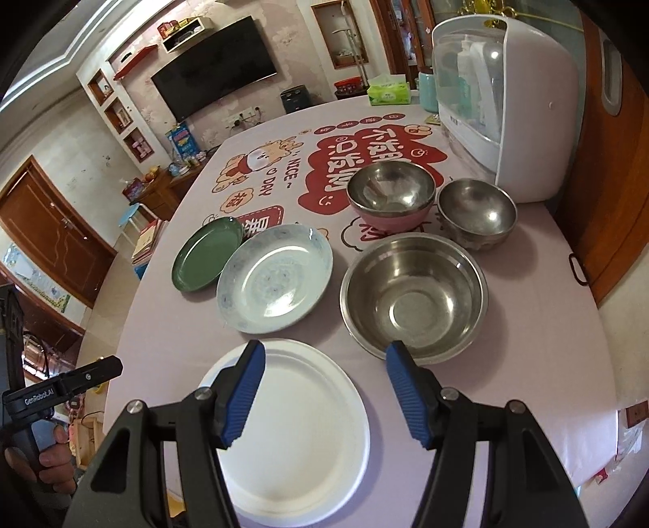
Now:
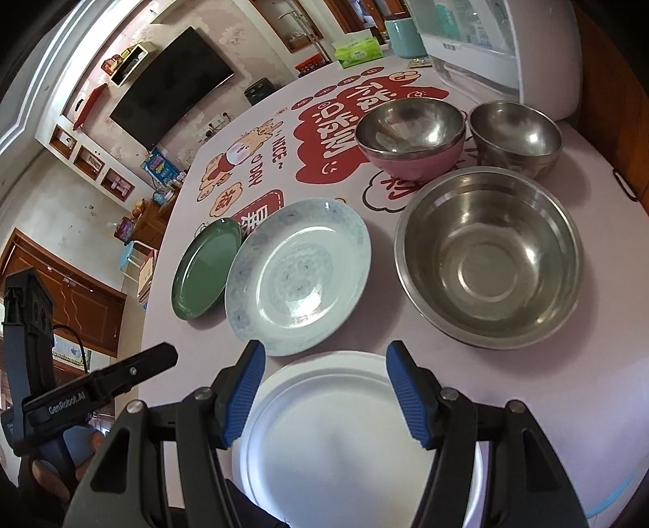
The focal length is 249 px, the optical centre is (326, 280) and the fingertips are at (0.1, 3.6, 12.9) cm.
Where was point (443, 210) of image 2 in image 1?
[387, 262]
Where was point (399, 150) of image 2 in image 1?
[377, 204]
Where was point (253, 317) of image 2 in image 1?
[235, 301]
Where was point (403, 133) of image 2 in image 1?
[386, 190]
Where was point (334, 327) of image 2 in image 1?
[290, 322]
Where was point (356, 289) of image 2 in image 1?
[314, 301]
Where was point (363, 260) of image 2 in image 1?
[325, 281]
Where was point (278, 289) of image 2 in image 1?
[259, 286]
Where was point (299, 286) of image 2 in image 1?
[275, 287]
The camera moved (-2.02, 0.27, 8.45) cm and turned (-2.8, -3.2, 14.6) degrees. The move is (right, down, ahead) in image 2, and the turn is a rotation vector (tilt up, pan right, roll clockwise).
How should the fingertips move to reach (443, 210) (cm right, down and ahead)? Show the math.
In image 1: (387, 262)
Lens distortion: too large to triangulate
Depth ≈ 19.0 cm
Right of the camera ≈ 10.0 cm
Down from the camera ≈ -6.0 cm
Offset = (right, down, depth) - fingertips = (10.0, -6.0, 19.0) - (0.1, 3.6, 12.9) = (9.9, -9.6, 6.1) cm
If I closed now, would that point be between the fingertips? no
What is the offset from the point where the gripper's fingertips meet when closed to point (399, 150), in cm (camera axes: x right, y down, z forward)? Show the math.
In image 1: (377, 204)
Lens distortion: too large to triangulate
Depth ≈ 24.0 cm
Right of the camera ≈ 8.1 cm
Down from the camera ≈ -14.4 cm
Offset = (right, down, depth) - fingertips = (8.1, -14.4, 24.0) - (0.1, 3.6, 12.9) = (8.0, -18.0, 11.1) cm
If I closed now, would that point be between the fingertips? no
